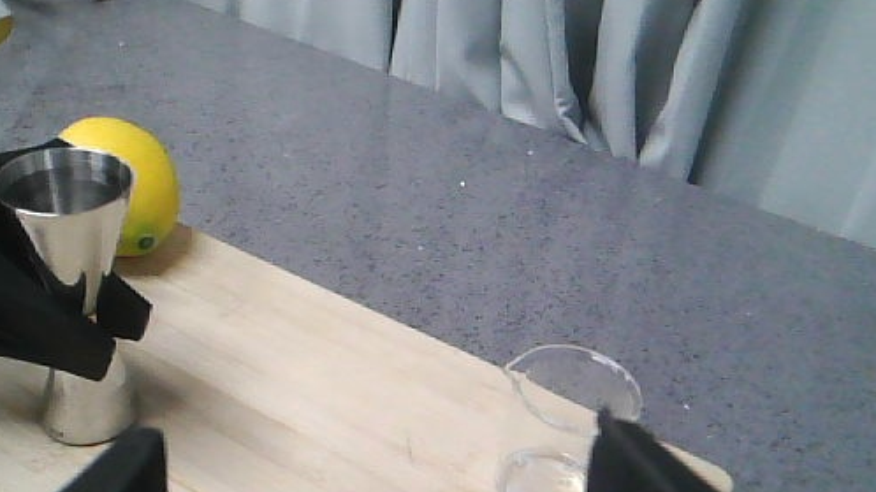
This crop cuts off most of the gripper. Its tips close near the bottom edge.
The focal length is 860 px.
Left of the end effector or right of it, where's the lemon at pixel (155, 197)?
left

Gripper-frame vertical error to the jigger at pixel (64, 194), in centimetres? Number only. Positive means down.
2.1

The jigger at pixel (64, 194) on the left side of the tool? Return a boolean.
True

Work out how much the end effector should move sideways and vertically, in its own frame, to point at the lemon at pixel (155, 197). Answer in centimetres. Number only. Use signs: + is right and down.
-11.7, 6.1

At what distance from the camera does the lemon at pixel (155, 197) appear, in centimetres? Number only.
44.8

